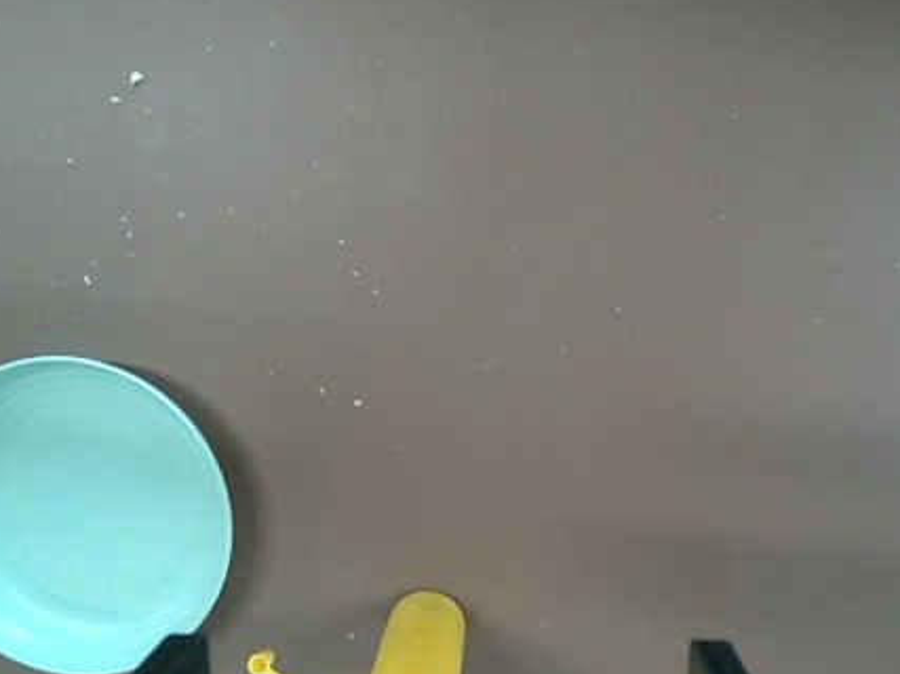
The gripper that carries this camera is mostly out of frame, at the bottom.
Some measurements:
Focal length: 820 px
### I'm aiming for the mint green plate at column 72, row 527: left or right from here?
Left, I think.

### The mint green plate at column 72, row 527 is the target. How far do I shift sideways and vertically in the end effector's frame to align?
Go 26 centimetres left and 8 centimetres down.

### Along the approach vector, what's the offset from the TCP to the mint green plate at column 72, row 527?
34 centimetres.

